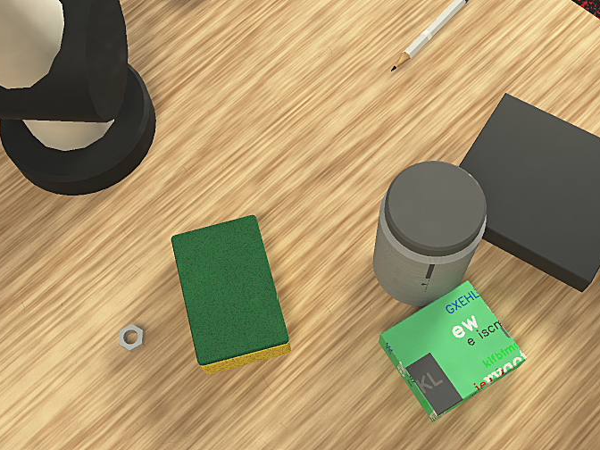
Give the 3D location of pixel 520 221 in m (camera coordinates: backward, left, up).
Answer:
(-0.627, -0.179, 0.003)

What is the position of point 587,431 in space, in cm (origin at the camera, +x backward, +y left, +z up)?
(-58.4, -21.7, -15.6)

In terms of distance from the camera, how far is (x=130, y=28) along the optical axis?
2.468ft

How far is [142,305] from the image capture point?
0.636 metres

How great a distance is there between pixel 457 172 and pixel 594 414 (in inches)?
8.63

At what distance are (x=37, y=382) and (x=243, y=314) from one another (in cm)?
18.3

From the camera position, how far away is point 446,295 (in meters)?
0.602

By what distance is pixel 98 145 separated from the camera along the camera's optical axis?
2.163 ft

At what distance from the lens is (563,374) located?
1.974 ft

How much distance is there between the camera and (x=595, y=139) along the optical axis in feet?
2.146

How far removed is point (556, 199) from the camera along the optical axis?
63.4 centimetres

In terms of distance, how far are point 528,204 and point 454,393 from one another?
170 millimetres

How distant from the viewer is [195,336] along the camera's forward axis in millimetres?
585

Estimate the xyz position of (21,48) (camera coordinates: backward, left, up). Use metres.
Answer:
(-0.501, 0.186, 0.118)

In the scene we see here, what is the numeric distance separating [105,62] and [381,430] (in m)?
0.357

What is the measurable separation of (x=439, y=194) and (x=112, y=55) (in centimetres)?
28.0

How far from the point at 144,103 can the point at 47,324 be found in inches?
8.32

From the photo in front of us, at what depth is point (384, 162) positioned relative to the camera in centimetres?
68.1
